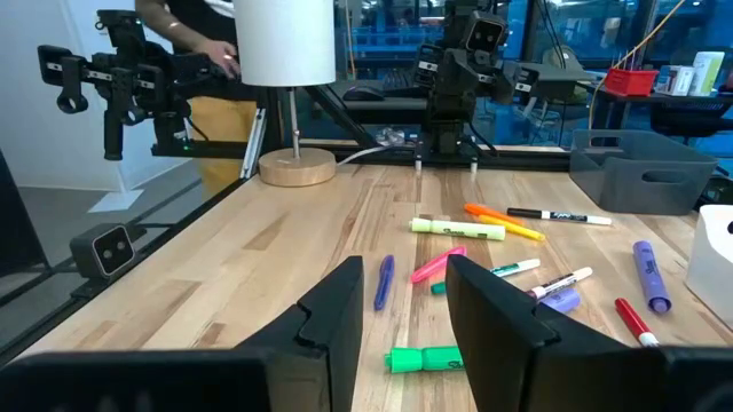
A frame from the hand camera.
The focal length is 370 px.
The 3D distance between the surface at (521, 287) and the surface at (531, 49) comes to 1.36 meters.
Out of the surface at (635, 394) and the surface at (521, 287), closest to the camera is the surface at (635, 394).
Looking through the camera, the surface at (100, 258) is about 0.38 meters away.
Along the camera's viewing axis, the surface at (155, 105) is 0.73 meters out.
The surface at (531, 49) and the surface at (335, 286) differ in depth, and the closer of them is the surface at (335, 286).
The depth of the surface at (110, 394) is 0.04 meters.
